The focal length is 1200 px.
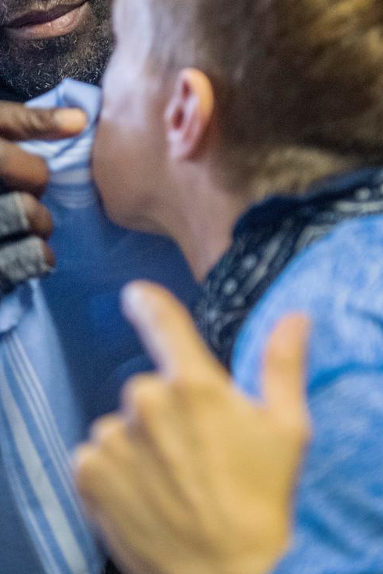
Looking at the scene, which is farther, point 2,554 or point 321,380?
point 2,554

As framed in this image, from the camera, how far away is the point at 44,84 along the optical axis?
4.75ft

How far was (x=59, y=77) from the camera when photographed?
4.73 ft

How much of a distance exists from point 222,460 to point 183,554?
0.06m

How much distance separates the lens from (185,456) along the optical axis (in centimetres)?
62

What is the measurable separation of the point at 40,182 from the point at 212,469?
1.42 feet

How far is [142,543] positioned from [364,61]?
39 centimetres

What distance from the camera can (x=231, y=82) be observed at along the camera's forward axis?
0.87 m

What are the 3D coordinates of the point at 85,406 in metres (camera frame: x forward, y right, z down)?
(1.06, -0.09, 0.10)

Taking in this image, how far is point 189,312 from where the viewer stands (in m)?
1.10

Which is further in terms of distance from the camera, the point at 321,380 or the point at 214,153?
the point at 214,153

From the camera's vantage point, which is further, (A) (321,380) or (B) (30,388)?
(B) (30,388)

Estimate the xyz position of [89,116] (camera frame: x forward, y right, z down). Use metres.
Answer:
(1.00, -0.09, -0.14)

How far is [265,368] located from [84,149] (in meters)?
0.40

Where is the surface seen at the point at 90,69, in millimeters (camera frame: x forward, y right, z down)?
(1457, -123, -266)

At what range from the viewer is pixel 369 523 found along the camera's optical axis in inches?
28.7

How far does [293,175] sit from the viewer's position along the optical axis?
0.89m

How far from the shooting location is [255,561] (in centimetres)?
64

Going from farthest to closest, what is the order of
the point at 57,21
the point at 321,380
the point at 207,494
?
the point at 57,21 → the point at 321,380 → the point at 207,494

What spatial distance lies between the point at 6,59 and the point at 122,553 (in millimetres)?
893

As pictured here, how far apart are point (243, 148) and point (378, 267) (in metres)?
0.14

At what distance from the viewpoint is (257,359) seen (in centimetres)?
78

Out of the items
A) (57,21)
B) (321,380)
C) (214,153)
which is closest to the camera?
(321,380)
